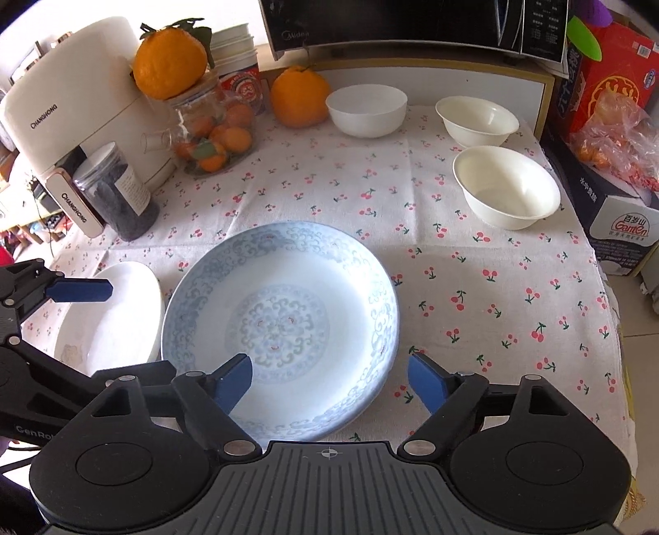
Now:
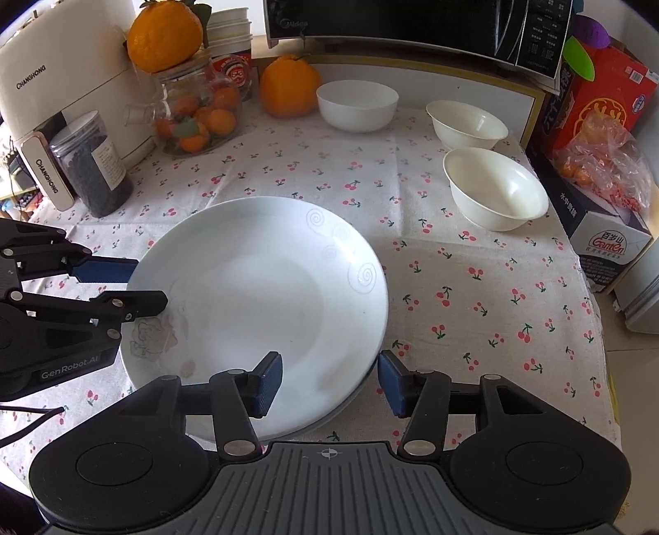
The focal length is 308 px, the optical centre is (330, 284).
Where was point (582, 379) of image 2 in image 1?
[596, 376]
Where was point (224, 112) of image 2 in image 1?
[238, 130]
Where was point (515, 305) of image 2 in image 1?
[529, 304]
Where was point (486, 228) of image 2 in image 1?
[500, 227]
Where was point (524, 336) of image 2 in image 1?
[538, 336]
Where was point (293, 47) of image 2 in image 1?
[298, 56]
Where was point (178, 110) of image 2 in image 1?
[194, 132]
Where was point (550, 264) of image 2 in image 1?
[564, 259]
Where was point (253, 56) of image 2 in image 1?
[261, 69]
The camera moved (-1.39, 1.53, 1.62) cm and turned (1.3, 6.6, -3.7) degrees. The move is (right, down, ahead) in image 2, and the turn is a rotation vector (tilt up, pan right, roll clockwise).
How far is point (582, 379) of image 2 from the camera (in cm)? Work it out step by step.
In image 1: (596, 376)
Lens distortion: too large to triangulate
Depth ≈ 18.3 cm
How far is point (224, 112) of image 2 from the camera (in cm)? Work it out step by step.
In image 1: (238, 130)
Lens distortion: too large to triangulate
Depth ≈ 34.9 cm
